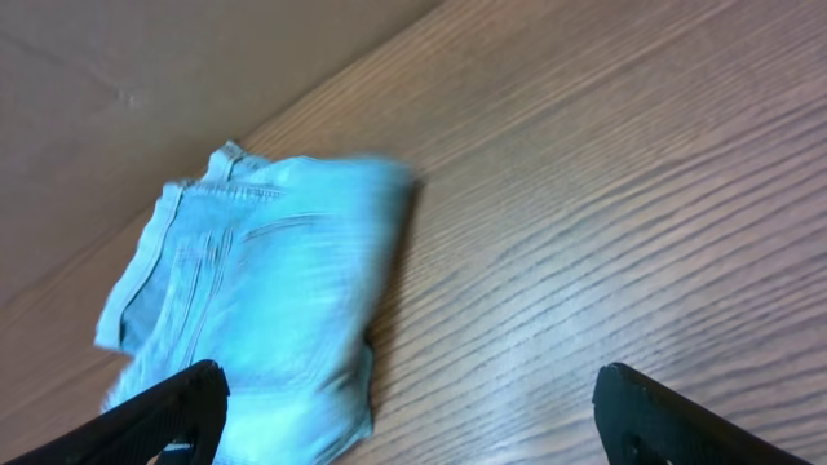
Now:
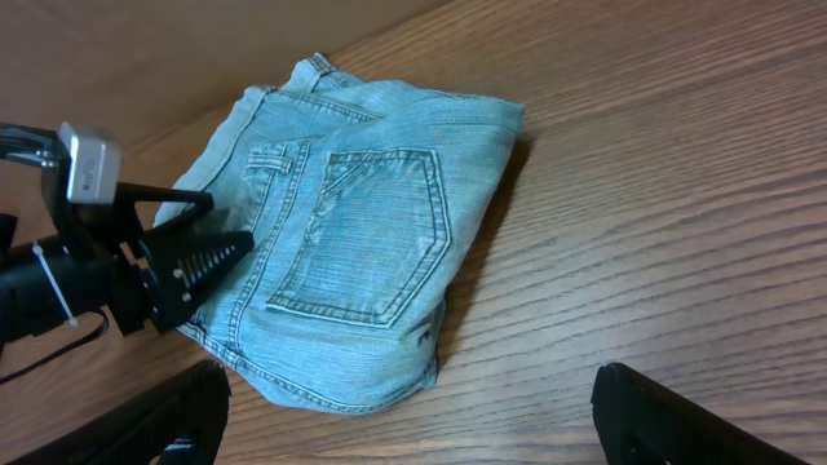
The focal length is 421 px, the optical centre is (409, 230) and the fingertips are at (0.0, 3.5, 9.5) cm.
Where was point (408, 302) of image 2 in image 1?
[324, 357]
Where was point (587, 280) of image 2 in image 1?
[490, 306]
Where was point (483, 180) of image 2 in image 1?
[377, 233]
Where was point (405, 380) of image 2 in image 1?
[335, 434]
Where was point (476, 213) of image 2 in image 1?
[376, 264]
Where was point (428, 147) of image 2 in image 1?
[326, 212]
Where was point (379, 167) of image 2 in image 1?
[285, 236]
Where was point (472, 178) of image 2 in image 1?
[366, 234]
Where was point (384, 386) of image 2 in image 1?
[316, 444]
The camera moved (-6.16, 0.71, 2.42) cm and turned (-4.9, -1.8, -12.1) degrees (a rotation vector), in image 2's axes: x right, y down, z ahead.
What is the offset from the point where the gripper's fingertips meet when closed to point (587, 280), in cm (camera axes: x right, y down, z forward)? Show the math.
In image 1: (490, 306)
Lens distortion: small
Corrected for the turn = (490, 306) rotated by (4.9, 1.8, 12.1) degrees = (489, 286)
Shift in x = 489 − 587 = -98 px
Pixels from centre = 489 − 409 = 80 px
Depth = (focal length × move right − pixels from centre × move ahead) ÷ shift = (421 × (-6.16) − 80 × 2.42) ÷ (-98) = (-2593.36 − 193.6) ÷ (-98) = -2786.96 ÷ (-98) = 28.4 cm
Right of the camera = (x − centre x) × depth ÷ focal length = (587 − 409) × 28.4 ÷ 421 = 12.0 cm
Down from the camera = (y − centre y) × depth ÷ focal length = (280 − 230) × 28.4 ÷ 421 = 3.4 cm
Offset = (right, down, depth) − fingertips = (12.0, 3.4, 28.4) − (0.0, 3.5, 9.5) = (12.0, -0.1, 18.9) cm
Would closing now pinch that exact spot? no
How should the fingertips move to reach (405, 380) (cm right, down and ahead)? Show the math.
In image 1: (335, 434)
Lens distortion: small
Corrected for the turn = (335, 434) rotated by (4.9, 1.8, 12.1) degrees = (315, 373)
Shift in x = 315 − 405 = -90 px
Pixels from centre = 315 − 409 = -94 px
Depth = (focal length × move right − pixels from centre × move ahead) ÷ shift = (421 × (-6.16) − (-94) × 2.42) ÷ (-90) = (-2593.36 − (-227.48)) ÷ (-90) = -2365.88 ÷ (-90) = 26.3 cm
Right of the camera = (x − centre x) × depth ÷ focal length = (405 − 409) × 26.3 ÷ 421 = -0.2 cm
Down from the camera = (y − centre y) × depth ÷ focal length = (380 − 230) × 26.3 ÷ 421 = 9.4 cm
Offset = (right, down, depth) − fingertips = (-0.2, 9.4, 26.3) − (0.0, 3.5, 9.5) = (-0.2, 5.9, 16.8) cm
Would closing now pinch that exact spot? no
